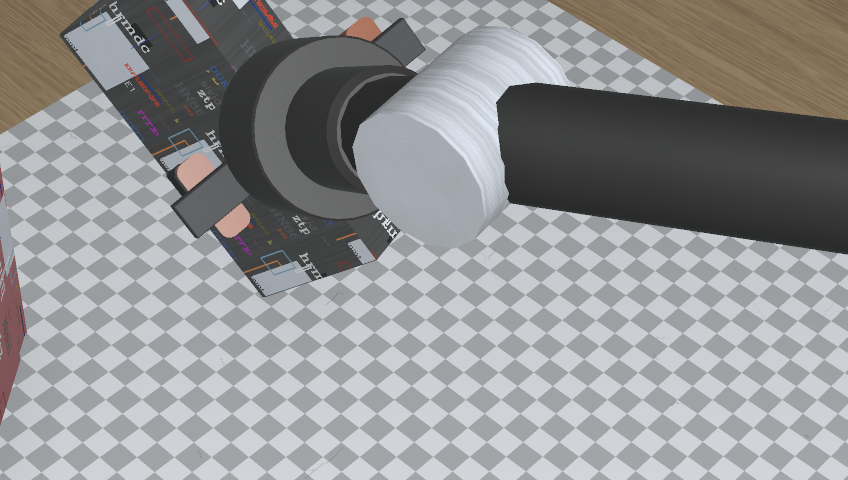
Prompt: distance from camera to the spot at pixel [825, 346]? No need to be exact. Answer in a sentence.
Response: I'd say 93 cm.

Prompt: Depth estimate for the spot at pixel [96, 99], please. No need to be exact. Answer in a sentence.
Response: The spot at pixel [96, 99] sits about 103 cm away.

Prompt: which is nearer, the spot at pixel [242, 235] or the spot at pixel [733, 54]
Answer in a sentence.
Response: The nearer one is the spot at pixel [242, 235].

Prompt: Is the spot at pixel [477, 80] nearer to the camera than the spot at pixel [713, 420], or the other way round? Answer in a sentence.
Response: The spot at pixel [477, 80] is closer.

Prompt: How far apart are the spot at pixel [154, 64] and the spot at pixel [713, 420] in real space, point to point? No need to be exact. Tell me briefly.
Response: Best guess: 32 cm.

Prompt: Please verify whether the lens is less than 200 cm from the spot at pixel [154, 64].
Response: yes

Prompt: how far apart the spot at pixel [825, 346] and the spot at pixel [242, 235]
No need to be exact. Tell me briefly.
Response: About 30 cm apart.

